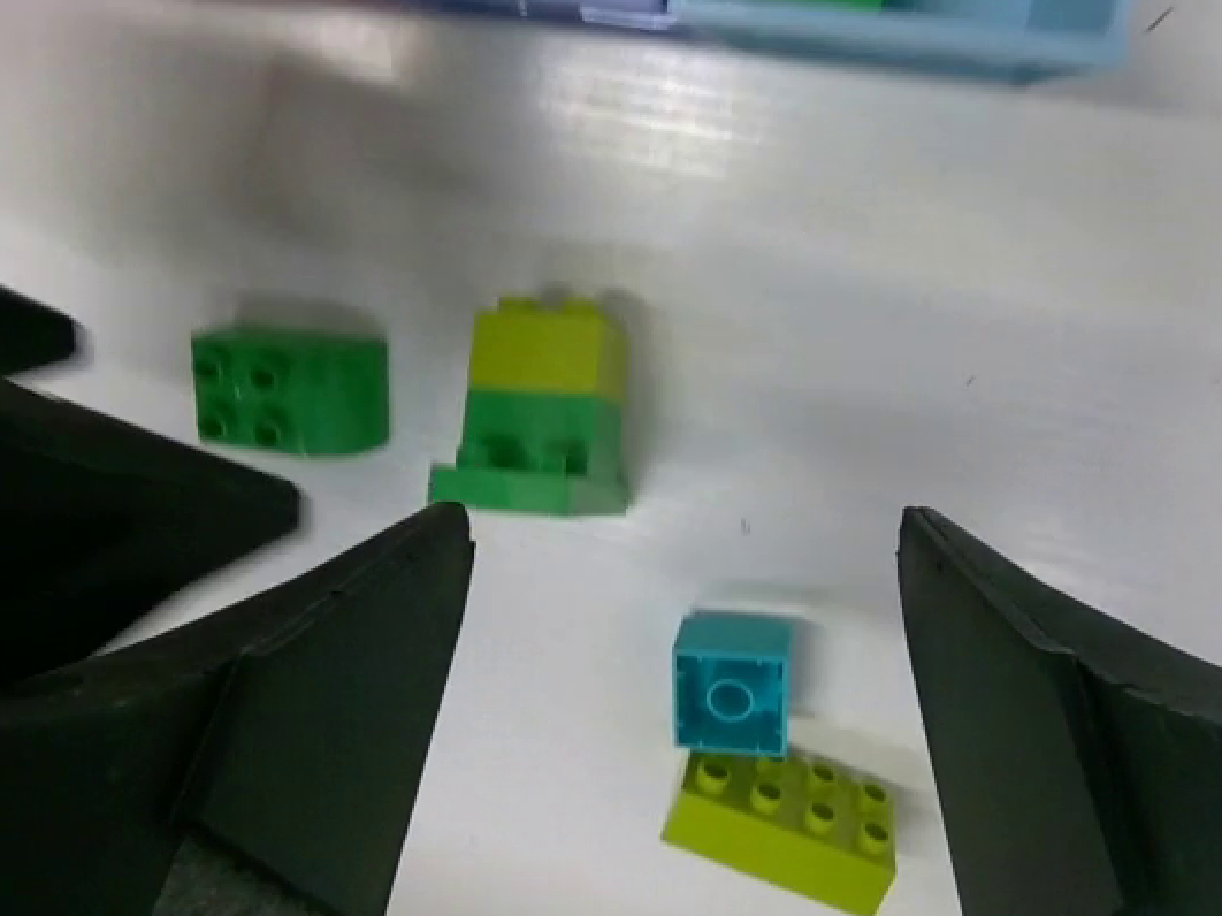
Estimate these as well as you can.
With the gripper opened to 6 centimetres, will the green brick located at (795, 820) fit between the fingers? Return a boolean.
True
